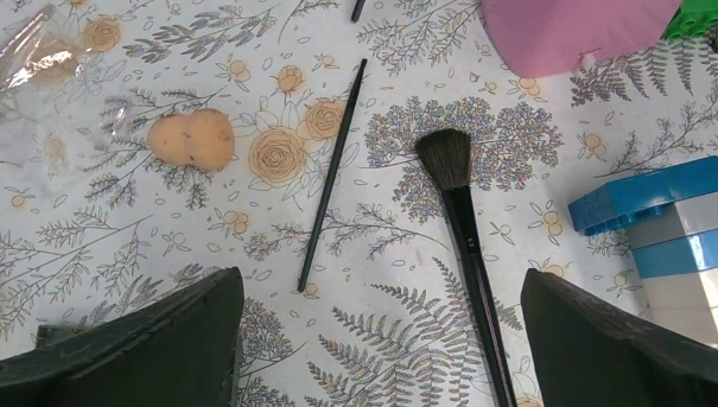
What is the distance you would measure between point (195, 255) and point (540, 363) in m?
0.261

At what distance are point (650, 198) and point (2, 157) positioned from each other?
41.5 centimetres

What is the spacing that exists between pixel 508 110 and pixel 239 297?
0.829 ft

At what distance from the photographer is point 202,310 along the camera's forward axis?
12.2 centimetres

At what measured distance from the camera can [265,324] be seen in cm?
32.7

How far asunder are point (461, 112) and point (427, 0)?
3.45 inches

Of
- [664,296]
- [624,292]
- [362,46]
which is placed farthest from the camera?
[362,46]

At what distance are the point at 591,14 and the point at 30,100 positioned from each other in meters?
0.377

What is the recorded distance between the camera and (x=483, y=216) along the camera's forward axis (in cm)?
33.1

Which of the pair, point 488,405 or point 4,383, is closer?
point 4,383

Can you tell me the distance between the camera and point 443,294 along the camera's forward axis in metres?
0.322

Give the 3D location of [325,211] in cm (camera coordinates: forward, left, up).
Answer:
(34.0, 2.1, -0.6)

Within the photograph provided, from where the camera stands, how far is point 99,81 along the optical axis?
37.1cm

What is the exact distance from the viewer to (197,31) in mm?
374

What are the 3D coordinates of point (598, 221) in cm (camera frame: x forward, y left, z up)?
(28.9, -14.0, -1.0)

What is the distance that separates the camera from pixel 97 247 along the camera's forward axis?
34.6cm

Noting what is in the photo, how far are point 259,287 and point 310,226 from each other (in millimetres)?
52

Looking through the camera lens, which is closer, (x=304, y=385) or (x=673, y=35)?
(x=304, y=385)

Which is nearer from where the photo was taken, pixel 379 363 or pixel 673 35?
pixel 379 363

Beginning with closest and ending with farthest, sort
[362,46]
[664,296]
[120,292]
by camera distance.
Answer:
[664,296] < [120,292] < [362,46]

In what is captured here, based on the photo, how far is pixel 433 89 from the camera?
0.352 metres

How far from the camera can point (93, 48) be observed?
37.7 centimetres

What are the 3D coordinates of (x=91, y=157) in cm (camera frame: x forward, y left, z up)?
(36.0, 18.3, 3.2)
